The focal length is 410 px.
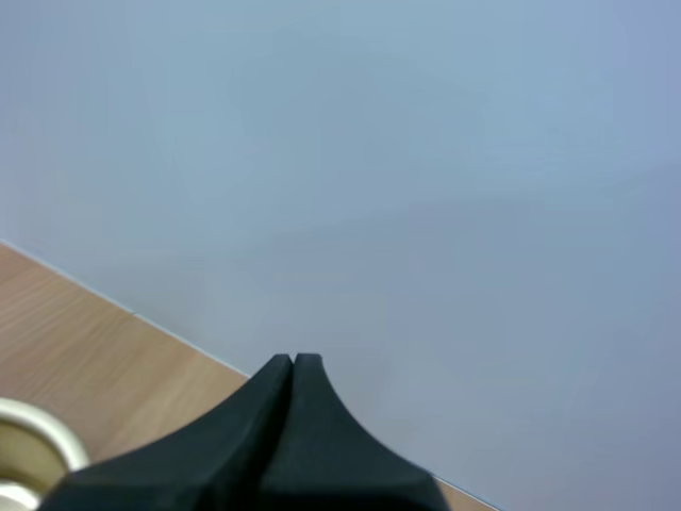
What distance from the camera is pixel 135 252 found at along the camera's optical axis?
0.36m

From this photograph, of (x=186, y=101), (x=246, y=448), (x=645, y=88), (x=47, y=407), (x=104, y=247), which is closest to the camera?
(x=246, y=448)

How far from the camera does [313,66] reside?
0.22 metres

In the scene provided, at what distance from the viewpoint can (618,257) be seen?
0.711 ft

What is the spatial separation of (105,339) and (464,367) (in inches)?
12.59

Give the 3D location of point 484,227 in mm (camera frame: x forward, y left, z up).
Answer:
(235, -81, 19)

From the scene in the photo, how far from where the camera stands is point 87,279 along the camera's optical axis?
0.41 metres

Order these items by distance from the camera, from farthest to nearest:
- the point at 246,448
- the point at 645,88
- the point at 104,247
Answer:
the point at 104,247 > the point at 645,88 > the point at 246,448

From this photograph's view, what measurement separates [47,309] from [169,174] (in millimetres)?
207

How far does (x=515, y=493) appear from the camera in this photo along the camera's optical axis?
0.34m

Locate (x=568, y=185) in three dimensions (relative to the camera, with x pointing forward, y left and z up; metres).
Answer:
(0.208, -0.115, 0.038)

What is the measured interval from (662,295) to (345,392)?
23.6 cm

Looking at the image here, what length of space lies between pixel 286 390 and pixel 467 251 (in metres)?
0.18

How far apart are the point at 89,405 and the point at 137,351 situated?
60 millimetres

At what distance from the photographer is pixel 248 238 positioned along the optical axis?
30.5cm

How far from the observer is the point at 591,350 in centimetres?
25.0

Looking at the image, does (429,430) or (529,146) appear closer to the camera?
(529,146)

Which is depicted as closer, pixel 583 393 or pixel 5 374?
pixel 583 393

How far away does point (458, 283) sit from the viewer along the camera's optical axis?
260 mm

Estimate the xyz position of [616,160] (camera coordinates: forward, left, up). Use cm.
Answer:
(19.5, -13.1, 4.8)

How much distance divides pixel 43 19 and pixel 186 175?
13.2cm

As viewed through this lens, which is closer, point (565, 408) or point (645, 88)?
point (645, 88)

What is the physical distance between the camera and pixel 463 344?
282 millimetres
